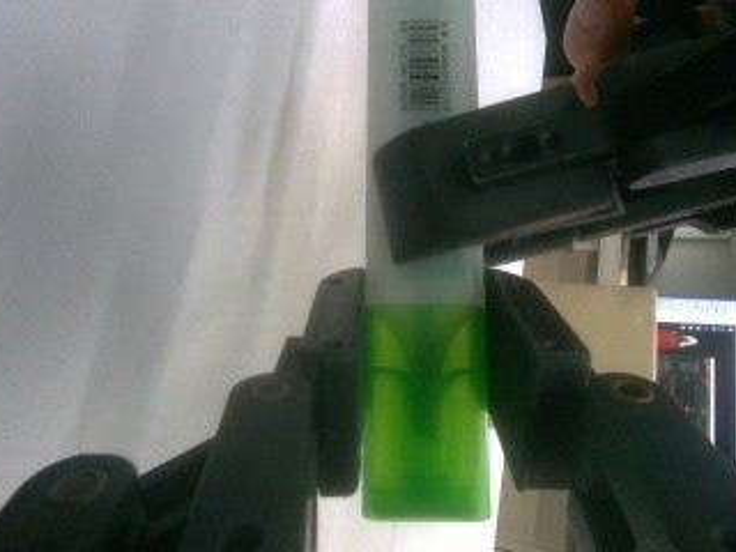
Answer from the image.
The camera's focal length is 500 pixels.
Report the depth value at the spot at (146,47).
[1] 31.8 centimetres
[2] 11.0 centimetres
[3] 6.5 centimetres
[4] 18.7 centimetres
[2]
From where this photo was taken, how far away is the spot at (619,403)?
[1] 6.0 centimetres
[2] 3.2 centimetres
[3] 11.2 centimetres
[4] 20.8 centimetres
[1]
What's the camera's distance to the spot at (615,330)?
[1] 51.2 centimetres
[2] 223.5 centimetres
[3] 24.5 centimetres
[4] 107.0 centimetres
[3]
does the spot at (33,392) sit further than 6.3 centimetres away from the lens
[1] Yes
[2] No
[1]
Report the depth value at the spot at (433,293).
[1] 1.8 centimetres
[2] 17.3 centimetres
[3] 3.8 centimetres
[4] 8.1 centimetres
[4]
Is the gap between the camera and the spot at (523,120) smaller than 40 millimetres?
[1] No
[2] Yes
[1]
